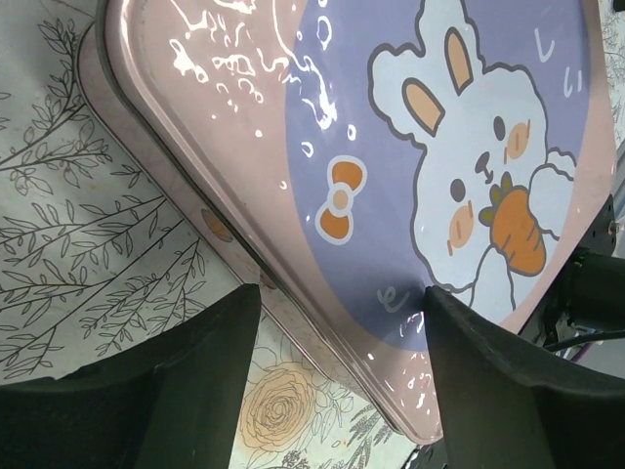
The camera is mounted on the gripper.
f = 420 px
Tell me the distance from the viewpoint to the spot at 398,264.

~5.3in

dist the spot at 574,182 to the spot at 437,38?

~4.6in

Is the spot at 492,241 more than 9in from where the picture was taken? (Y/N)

N

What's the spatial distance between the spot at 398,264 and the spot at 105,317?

~3.8in

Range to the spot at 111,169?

~5.3in

